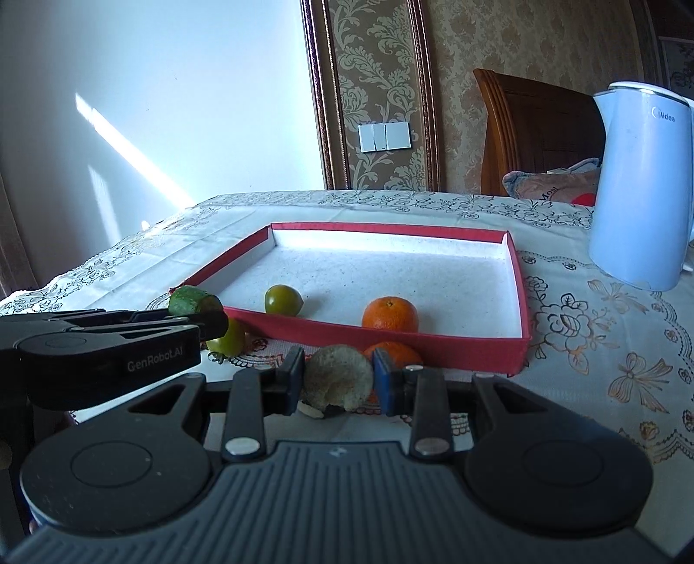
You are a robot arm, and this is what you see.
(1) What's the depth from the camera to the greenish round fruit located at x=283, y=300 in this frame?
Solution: 27.8 cm
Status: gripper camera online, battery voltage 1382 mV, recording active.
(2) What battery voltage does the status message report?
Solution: 1382 mV
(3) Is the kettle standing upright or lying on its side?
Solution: Standing upright
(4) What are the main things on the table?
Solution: Fruit, a red-edged white tray, a kettle and a patterned tablecloth
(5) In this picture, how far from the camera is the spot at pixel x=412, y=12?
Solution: 80.9 cm
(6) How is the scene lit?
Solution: Bright light falls in streaks on the wall at the left, while the gripper in the foreground is dark.
